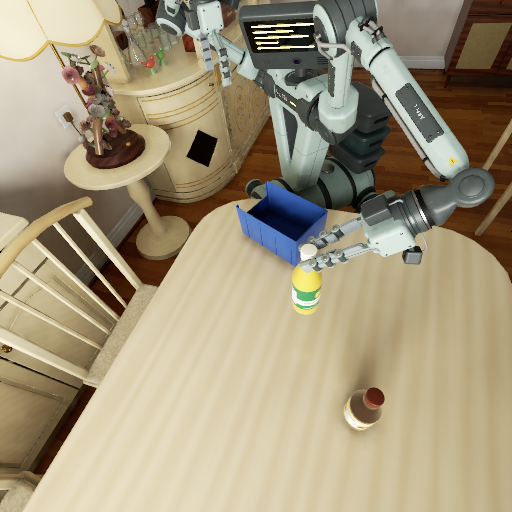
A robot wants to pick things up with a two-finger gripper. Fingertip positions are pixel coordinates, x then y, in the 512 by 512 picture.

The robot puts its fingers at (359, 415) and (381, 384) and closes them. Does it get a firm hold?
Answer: Yes

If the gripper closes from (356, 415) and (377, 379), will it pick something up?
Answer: Yes

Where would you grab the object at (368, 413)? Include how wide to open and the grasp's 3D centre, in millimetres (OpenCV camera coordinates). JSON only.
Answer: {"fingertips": [[352, 384], [387, 422]], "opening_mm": 75, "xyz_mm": [196, 252, 500]}

